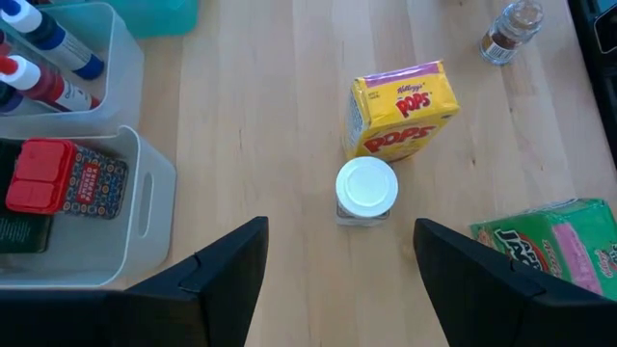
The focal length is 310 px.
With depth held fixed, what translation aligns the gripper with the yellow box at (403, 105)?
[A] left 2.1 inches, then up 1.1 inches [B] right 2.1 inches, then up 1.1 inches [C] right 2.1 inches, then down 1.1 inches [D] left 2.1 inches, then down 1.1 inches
[B]
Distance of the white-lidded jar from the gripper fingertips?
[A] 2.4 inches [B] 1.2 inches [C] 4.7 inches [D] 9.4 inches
[C]
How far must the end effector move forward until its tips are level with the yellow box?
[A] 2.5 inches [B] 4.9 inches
[B]
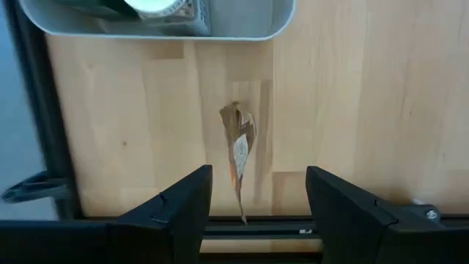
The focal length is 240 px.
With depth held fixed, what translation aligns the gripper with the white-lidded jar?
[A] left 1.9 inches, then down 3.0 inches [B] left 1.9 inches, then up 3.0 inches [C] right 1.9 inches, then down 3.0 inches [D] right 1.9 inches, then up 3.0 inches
[B]
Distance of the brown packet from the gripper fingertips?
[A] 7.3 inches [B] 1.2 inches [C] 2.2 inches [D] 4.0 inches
[D]
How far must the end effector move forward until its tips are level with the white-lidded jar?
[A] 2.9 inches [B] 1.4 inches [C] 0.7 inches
[A]
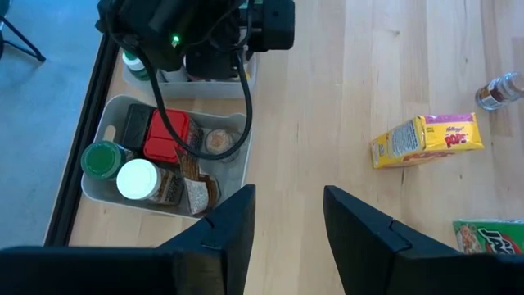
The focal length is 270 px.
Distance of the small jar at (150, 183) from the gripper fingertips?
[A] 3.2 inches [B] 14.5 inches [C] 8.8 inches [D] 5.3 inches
[C]
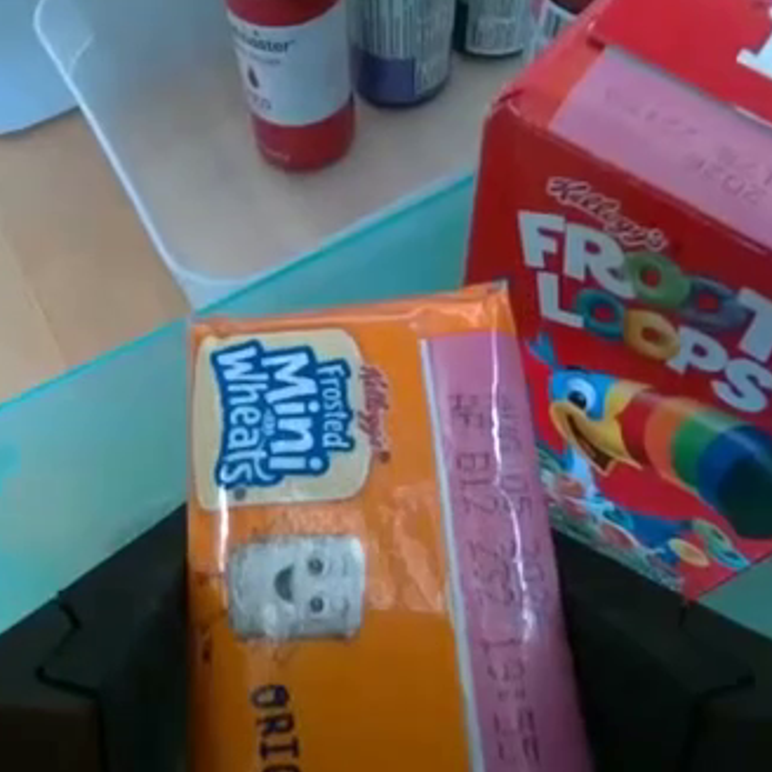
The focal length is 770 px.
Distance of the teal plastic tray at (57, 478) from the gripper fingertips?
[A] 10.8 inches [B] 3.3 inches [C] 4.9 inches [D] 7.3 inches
[B]
